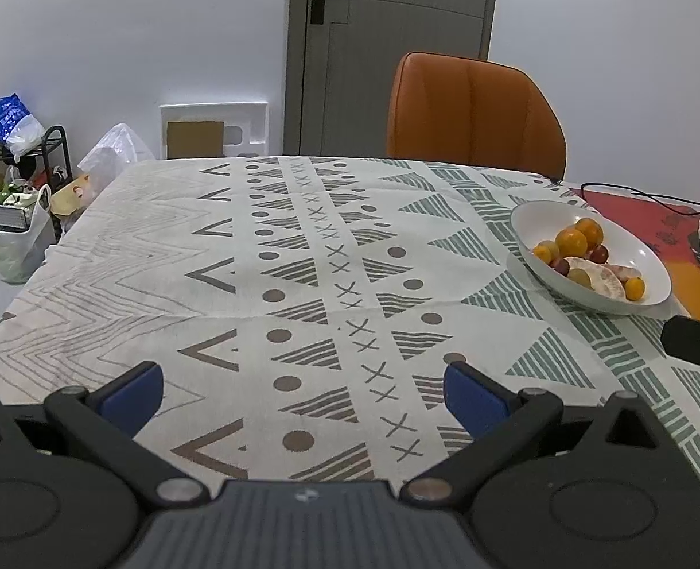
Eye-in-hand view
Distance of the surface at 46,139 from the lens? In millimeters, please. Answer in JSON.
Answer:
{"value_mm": 1360}
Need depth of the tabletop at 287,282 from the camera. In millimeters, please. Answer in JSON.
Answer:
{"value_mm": 366}
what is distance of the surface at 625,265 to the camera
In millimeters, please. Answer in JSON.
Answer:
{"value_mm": 443}
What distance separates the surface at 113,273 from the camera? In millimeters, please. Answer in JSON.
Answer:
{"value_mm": 342}
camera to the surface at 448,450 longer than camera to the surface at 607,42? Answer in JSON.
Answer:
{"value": false}
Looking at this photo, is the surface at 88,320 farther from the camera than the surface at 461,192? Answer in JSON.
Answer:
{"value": false}
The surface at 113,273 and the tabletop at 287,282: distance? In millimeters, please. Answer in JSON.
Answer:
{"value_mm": 159}
